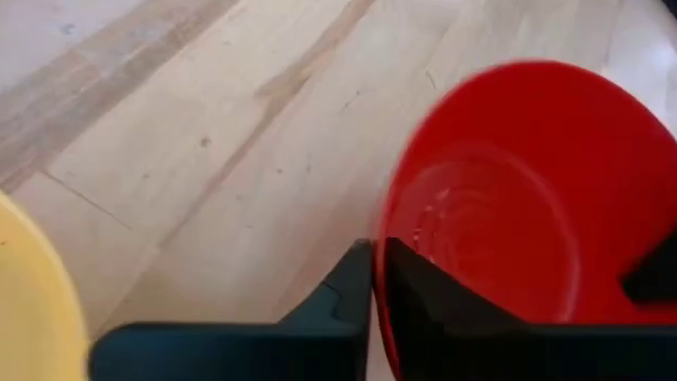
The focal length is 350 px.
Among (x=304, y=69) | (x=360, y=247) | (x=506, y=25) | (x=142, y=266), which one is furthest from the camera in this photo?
(x=506, y=25)

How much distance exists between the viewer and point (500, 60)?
0.845 ft

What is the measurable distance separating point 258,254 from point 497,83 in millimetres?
110

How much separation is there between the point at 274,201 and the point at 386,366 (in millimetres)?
88

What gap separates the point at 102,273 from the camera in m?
0.116

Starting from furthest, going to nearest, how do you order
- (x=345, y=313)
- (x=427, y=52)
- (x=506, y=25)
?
(x=506, y=25)
(x=427, y=52)
(x=345, y=313)

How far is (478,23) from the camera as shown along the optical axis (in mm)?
256

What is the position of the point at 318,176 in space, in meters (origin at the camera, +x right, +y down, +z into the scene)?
(-0.009, -0.006, 0.163)

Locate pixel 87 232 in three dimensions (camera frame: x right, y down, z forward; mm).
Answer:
(-84, 14, 117)

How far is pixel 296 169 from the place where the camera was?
0.159m

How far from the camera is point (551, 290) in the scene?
141mm

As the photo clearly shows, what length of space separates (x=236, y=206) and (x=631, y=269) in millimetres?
155

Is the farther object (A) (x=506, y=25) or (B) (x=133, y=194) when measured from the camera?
(A) (x=506, y=25)

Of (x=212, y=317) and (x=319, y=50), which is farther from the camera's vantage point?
(x=319, y=50)

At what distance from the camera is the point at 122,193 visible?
12.5 centimetres

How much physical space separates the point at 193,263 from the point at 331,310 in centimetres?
8.5

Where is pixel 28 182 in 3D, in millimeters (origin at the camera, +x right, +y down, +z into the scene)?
(-101, -2, 114)

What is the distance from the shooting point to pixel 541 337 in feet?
0.112

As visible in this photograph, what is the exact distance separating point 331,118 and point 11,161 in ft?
0.401

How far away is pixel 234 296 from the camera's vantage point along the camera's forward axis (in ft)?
0.436

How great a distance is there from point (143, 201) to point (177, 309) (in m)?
0.041

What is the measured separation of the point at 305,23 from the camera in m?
0.182

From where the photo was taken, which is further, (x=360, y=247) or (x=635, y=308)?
(x=635, y=308)
